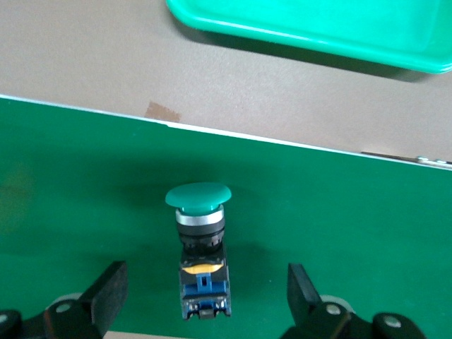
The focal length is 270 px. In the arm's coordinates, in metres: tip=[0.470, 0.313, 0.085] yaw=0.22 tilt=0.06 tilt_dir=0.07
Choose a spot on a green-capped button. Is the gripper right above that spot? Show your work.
Green-capped button: pixel (200, 248)
Spot straight below the gripper: (209, 270)
Gap right in the picture ~ -0.005 m
Gap up in the picture ~ 0.019 m
Picture right, in the arm's axes = (cos(yaw), sin(yaw)) = (cos(0.22), sin(0.22)) = (0.976, 0.218)
Picture up, in the arm's axes = (-sin(yaw), cos(yaw)) = (-0.218, 0.976)
Move = gap right * picture right + gap up * picture up = -0.005 * (0.976, 0.218) + 0.019 * (-0.218, 0.976) = (-0.009, 0.017) m
Goal = tip + move = (0.470, 0.313) + (-0.009, 0.017) = (0.461, 0.330) m
Length of the move = sqrt((-0.009)**2 + 0.017**2) = 0.019 m
Lined up (within 0.02 m)? 0.019 < 0.02, so yes
